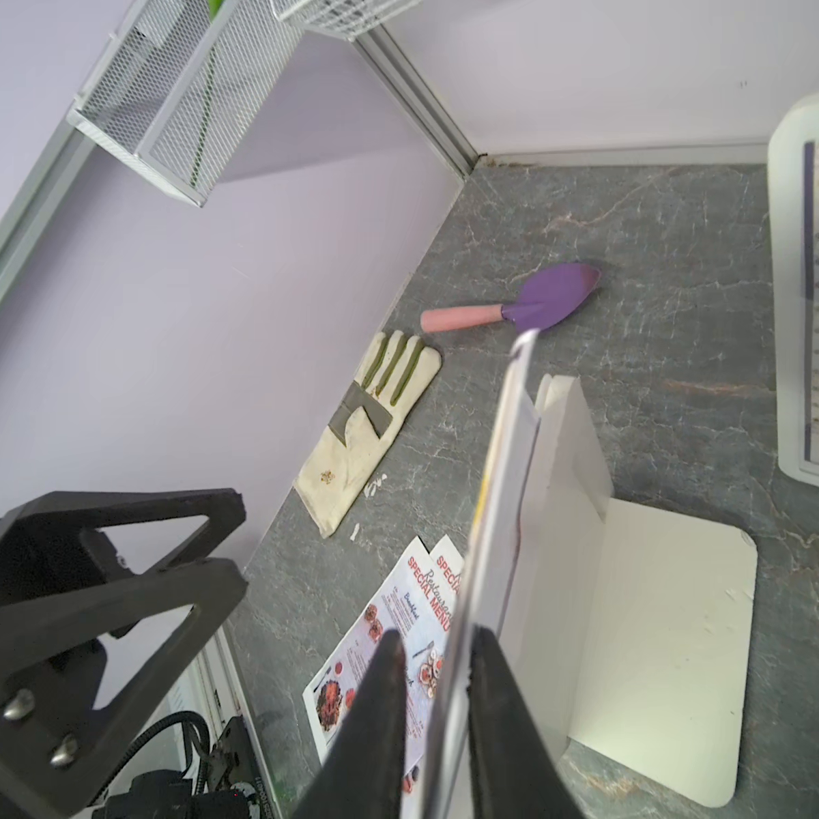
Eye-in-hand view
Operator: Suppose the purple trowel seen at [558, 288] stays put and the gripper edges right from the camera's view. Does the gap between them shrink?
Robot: yes
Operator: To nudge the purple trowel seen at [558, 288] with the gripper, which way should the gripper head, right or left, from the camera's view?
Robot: right
